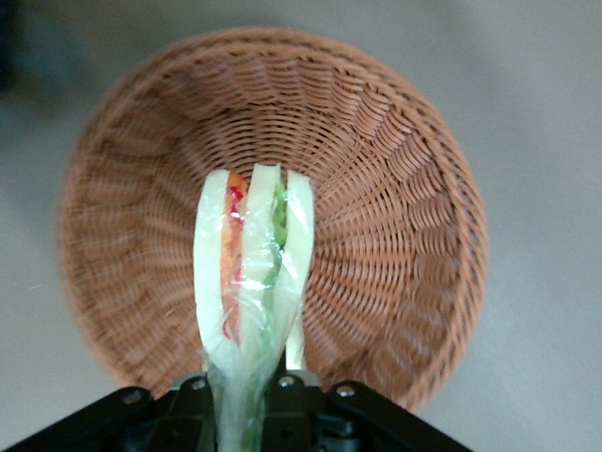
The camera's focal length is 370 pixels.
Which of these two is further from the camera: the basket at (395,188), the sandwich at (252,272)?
the basket
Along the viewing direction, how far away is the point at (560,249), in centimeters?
roughly 26.8 cm
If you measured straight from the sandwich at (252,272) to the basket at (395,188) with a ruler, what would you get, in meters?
roughly 0.163 m
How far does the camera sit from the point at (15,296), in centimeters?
roughly 34.1 cm
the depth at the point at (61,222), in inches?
roughly 10.3 in
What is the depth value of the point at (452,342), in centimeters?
roughly 23.0 cm
